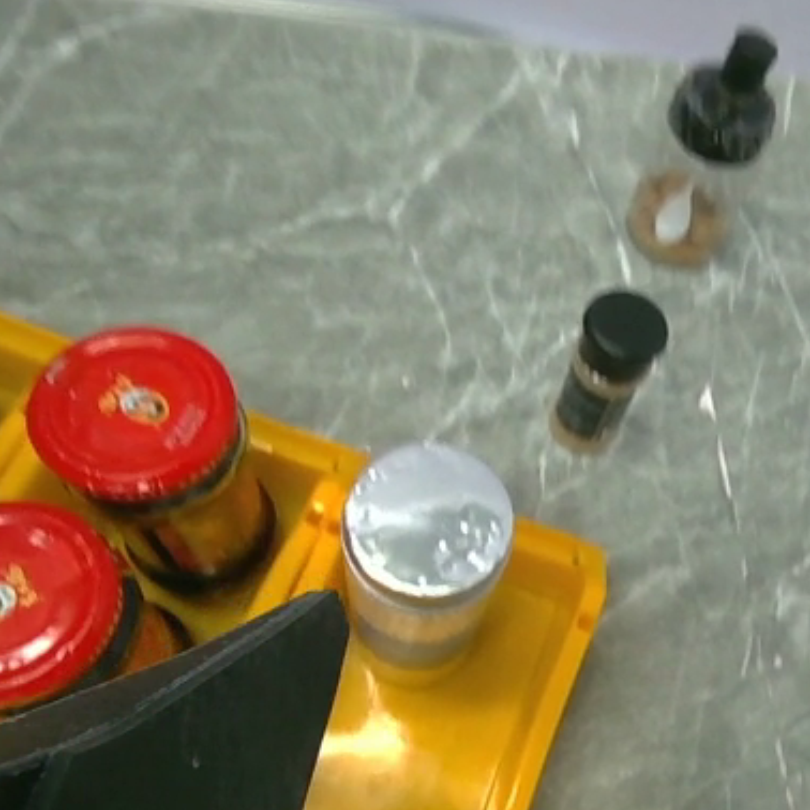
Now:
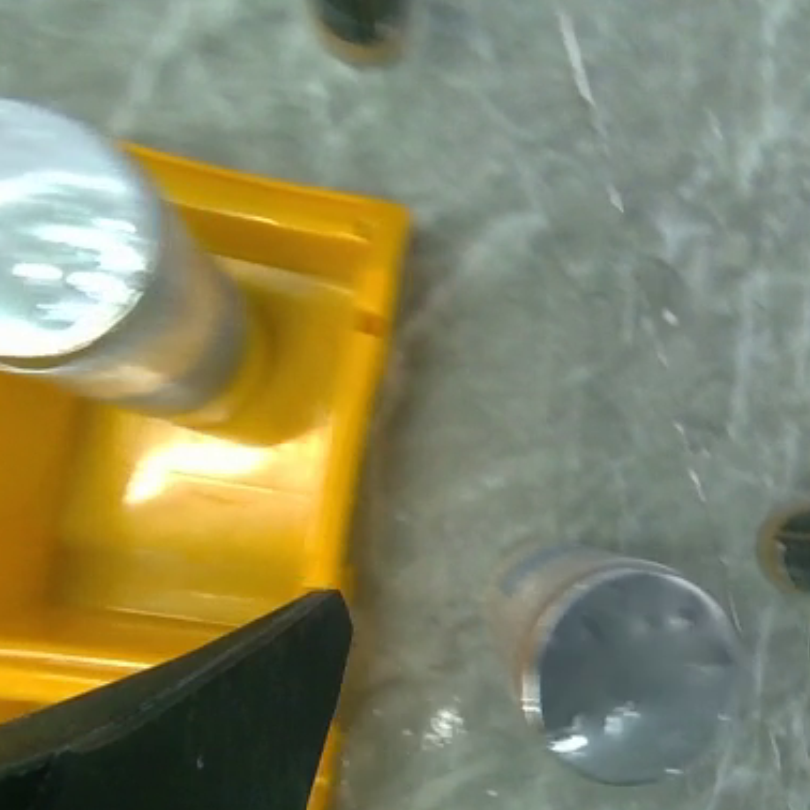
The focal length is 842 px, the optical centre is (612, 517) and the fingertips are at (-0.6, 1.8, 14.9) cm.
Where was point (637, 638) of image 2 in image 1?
out of view
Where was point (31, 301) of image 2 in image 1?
[437, 564]
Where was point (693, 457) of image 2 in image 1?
[788, 779]
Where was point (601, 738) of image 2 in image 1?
out of view
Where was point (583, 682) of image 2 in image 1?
out of view
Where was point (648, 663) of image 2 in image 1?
out of view
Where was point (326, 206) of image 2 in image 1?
[555, 540]
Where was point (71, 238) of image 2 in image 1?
[474, 532]
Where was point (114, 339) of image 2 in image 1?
[464, 596]
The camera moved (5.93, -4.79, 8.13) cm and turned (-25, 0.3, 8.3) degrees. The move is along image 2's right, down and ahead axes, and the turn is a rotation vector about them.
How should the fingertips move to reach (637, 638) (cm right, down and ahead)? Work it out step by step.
Match in image 1: out of view, so can't triangulate
Depth ≈ 21.2 cm
Right of the camera = (x - centre x) · depth / focal length = (637 - 612) · 21.2 / 842 = 0.6 cm
Down from the camera = (y - centre y) · depth / focal length = (638 - 517) · 21.2 / 842 = 3.0 cm
Offset = (right, down, depth) - fingertips = (0.6, 3.0, 21.2) - (-0.6, 1.8, 14.9) = (1.2, 1.2, 6.3) cm
Between the fingers? no
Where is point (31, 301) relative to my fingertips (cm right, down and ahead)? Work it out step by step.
Match in image 1: (437, 564)
Lens distortion: small
Corrected for the turn = (437, 564) rotated by (25, -0.3, -8.3) degrees = (401, 210)
Parallax in x = 401 - 31 = 370 px
Pixels from centre = 401 - 612 = -211 px
Depth = (focal length · move right - pixels from centre · move ahead) / parallax = (842 · 5.93 - (-211) · 8.13) / 370 = (4993.06 - (-1715.43)) / 370 = 6708.49 / 370 = 18.1 cm
Right of the camera ≈ -12.7 cm
Down from the camera ≈ -4.7 cm
Offset = (right, down, depth) - fingertips = (-12.7, -4.7, 18.1) - (-0.6, 1.8, 14.9) = (-12.1, -6.5, 3.2) cm
Between the fingers? no
